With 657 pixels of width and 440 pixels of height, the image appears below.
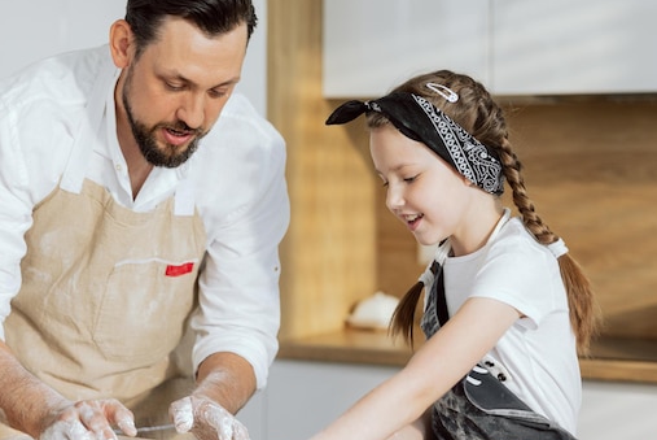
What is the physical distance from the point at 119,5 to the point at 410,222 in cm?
166

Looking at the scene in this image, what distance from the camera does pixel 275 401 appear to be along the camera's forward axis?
109 inches

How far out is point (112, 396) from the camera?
5.97ft

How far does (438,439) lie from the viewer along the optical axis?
4.97ft

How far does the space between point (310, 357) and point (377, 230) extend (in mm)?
670

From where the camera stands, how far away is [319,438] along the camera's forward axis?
1.24m

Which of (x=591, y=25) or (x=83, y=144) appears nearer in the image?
(x=83, y=144)

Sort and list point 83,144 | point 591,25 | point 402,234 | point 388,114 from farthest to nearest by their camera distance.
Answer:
1. point 402,234
2. point 591,25
3. point 83,144
4. point 388,114

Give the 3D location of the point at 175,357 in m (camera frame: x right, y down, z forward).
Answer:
(-0.26, 0.23, 1.89)

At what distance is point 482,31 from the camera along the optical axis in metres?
2.75

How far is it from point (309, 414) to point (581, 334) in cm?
134

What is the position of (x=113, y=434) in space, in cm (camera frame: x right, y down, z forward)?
(-25, 25, 131)

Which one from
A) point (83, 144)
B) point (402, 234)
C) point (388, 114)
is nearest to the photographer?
point (388, 114)

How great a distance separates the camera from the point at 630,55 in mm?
2633

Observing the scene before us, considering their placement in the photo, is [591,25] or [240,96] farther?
[591,25]

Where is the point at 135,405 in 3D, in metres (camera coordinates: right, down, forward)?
(-0.32, 0.30, 1.83)

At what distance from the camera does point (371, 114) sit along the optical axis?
1.48 meters

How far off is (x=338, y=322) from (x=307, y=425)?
16.8 inches

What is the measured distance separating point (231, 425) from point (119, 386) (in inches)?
19.0

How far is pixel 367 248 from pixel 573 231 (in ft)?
1.93

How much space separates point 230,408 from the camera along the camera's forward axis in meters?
1.62

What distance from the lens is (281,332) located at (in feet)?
9.28

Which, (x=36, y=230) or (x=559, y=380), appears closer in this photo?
(x=559, y=380)
